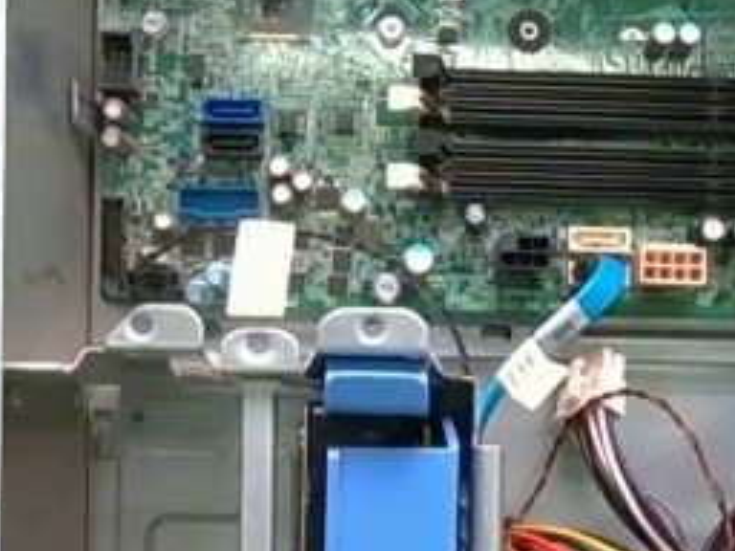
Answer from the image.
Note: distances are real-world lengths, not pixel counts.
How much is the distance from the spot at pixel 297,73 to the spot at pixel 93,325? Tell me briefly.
Approximately 0.09 m.
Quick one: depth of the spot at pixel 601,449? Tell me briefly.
0.30 m.
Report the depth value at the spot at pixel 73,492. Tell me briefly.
I'd estimate 0.31 m.
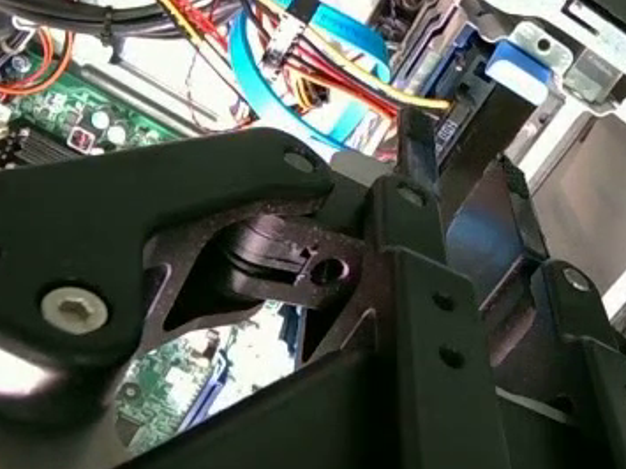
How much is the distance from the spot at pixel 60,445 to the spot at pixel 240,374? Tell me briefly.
Approximately 0.34 m.
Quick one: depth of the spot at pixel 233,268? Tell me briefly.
0.11 m.
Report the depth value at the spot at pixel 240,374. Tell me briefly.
I'd estimate 0.41 m.
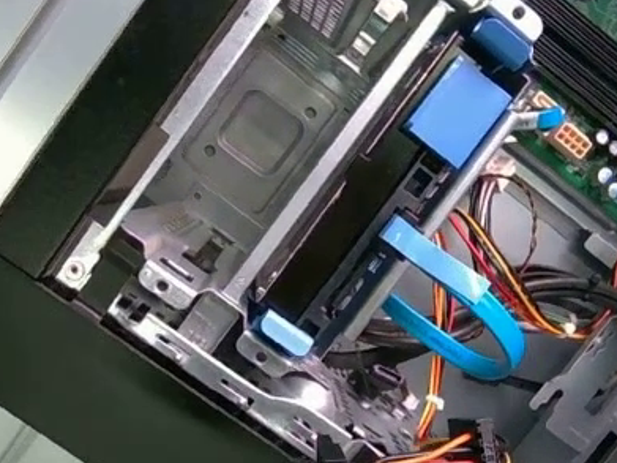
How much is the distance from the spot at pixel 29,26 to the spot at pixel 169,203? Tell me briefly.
Approximately 0.12 m.
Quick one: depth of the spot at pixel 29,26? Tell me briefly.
0.33 m.
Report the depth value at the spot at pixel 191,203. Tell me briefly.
I'd estimate 0.33 m.
